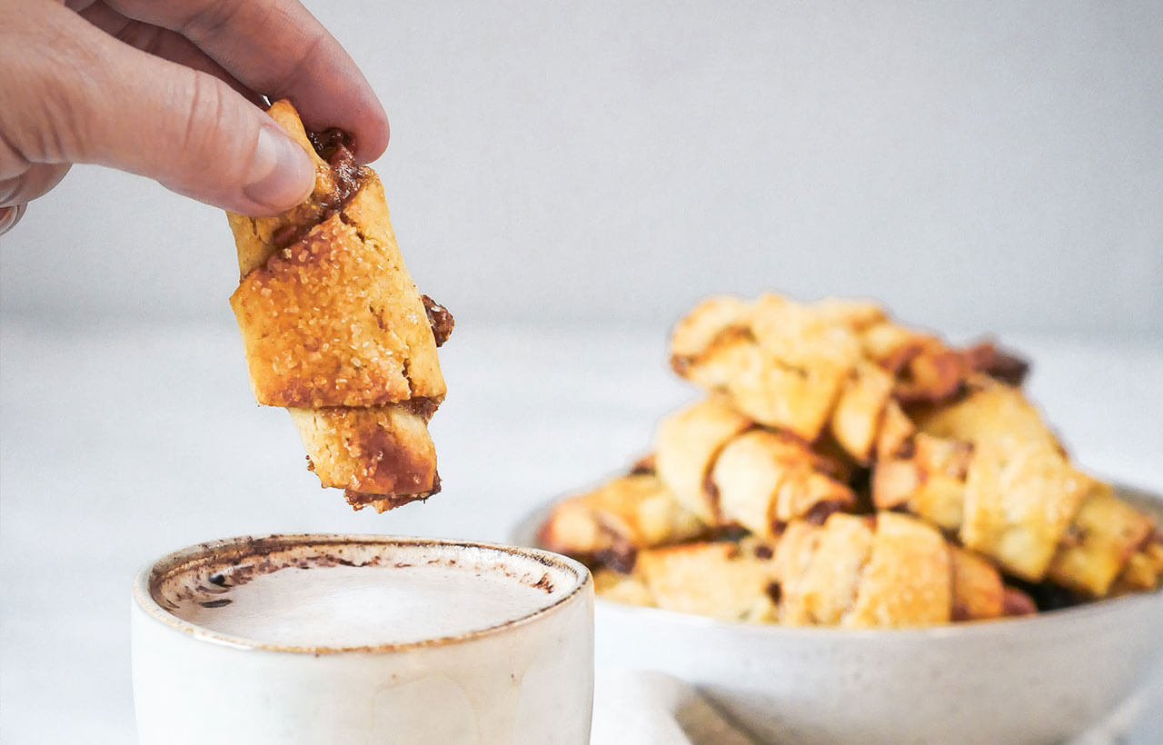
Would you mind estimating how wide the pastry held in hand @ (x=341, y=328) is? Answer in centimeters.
3.7 cm
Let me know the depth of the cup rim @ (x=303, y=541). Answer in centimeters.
33.8 cm
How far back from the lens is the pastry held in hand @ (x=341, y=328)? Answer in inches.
12.1 in
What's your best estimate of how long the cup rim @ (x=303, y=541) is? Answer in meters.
0.086 m
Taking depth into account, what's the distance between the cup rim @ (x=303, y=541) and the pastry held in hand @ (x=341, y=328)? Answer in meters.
0.053 m
